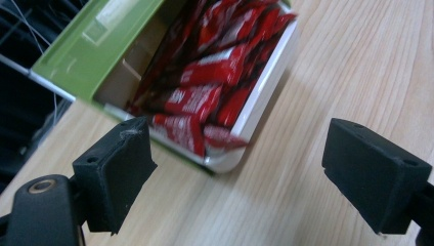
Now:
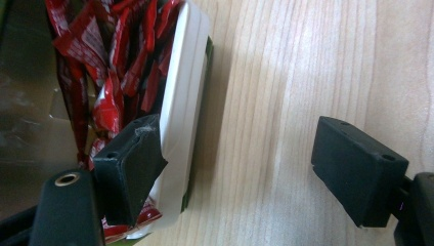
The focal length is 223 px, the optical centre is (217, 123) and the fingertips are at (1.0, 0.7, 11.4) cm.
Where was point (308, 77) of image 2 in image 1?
[351, 104]
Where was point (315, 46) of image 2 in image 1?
[361, 85]
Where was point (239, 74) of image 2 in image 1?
[293, 88]
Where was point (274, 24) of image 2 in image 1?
[332, 62]
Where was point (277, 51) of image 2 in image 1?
[330, 81]
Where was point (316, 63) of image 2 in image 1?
[359, 96]
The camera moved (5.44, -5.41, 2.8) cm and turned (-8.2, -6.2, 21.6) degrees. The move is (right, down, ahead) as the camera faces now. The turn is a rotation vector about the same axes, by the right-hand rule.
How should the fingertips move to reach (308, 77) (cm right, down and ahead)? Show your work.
In image 1: (351, 104)
Lens distortion: small
Corrected for the turn = (351, 104) rotated by (8.2, 6.2, -21.6) degrees = (367, 10)
Parallax in y = 10 - 77 = -67 px
Pixels from centre = 10 - 123 = -113 px
Depth = (focal length × move down - pixels from centre × move ahead) / parallax = (223 × (-5.41) - (-113) × 2.8) / (-67) = (-1206.43 - (-316.4)) / (-67) = -890.03 / (-67) = 13.3 cm
Right of the camera = (x - centre x) × depth / focal length = (308 - 217) × 13.3 / 223 = 5.4 cm
Down from the camera = (y - centre y) × depth / focal length = (77 - 123) × 13.3 / 223 = -2.7 cm
From the fingertips = (right, down, depth) - fingertips = (5.4, -2.7, 13.3) - (1.0, 0.7, 11.4) = (4.4, -3.4, 1.9) cm
Between the fingers? no
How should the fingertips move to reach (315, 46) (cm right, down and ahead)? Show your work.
In image 1: (361, 85)
Lens distortion: small
Corrected for the turn = (361, 85) rotated by (8.2, 6.2, -21.6) degrees = (372, -16)
Parallax in y = -16 - 46 = -62 px
Pixels from centre = -16 - 123 = -139 px
Depth = (focal length × move down - pixels from centre × move ahead) / parallax = (223 × (-5.41) - (-139) × 2.8) / (-62) = (-1206.43 - (-389.2)) / (-62) = -817.23 / (-62) = 13.2 cm
Right of the camera = (x - centre x) × depth / focal length = (315 - 217) × 13.2 / 223 = 5.8 cm
Down from the camera = (y - centre y) × depth / focal length = (46 - 123) × 13.2 / 223 = -4.6 cm
From the fingertips = (right, down, depth) - fingertips = (5.8, -4.6, 13.2) - (1.0, 0.7, 11.4) = (4.8, -5.3, 1.8) cm
Between the fingers? no
